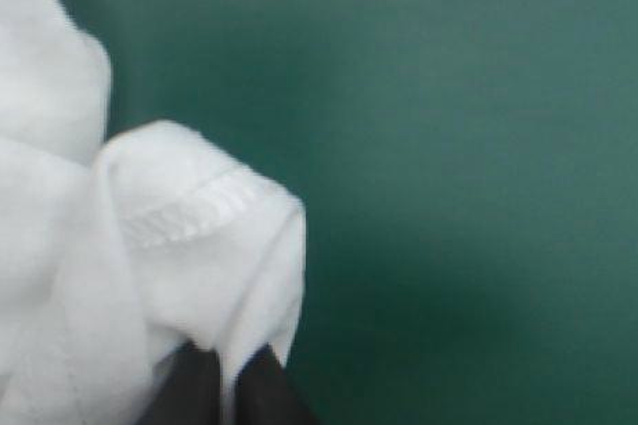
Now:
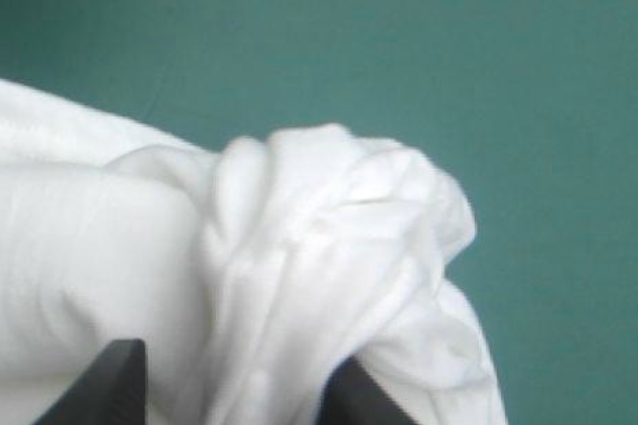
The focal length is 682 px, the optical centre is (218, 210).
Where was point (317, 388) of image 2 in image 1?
moved
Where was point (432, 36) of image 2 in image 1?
out of view
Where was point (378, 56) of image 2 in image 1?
out of view
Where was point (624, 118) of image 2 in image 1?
out of view
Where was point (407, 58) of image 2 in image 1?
out of view
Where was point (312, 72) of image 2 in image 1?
out of view
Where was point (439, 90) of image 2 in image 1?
out of view
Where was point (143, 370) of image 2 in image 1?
on the gripper
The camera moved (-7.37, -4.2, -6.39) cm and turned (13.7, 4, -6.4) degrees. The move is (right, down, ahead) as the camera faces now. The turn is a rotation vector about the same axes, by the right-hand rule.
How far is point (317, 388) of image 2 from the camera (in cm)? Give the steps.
Match in image 1: it moved, so can't triangulate
Depth by eye ≈ 10.6 cm
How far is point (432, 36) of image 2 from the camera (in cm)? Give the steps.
Match in image 1: out of view, so can't triangulate
Depth by eye ≈ 19.2 cm
